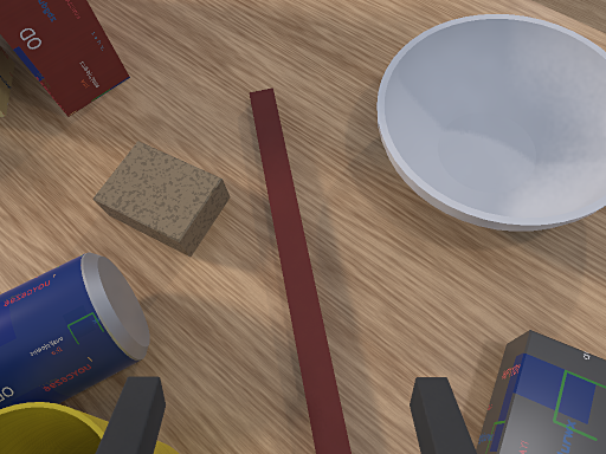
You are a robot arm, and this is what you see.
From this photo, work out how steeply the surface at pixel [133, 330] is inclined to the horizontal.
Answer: 90 degrees
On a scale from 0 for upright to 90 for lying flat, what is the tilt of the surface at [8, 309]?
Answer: 73 degrees
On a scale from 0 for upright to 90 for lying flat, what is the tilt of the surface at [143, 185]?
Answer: 90 degrees
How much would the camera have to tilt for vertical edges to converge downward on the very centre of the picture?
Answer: 25 degrees
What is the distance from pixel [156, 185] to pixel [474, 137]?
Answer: 17 cm
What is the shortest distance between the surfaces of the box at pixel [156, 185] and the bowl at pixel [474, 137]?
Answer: 8 cm
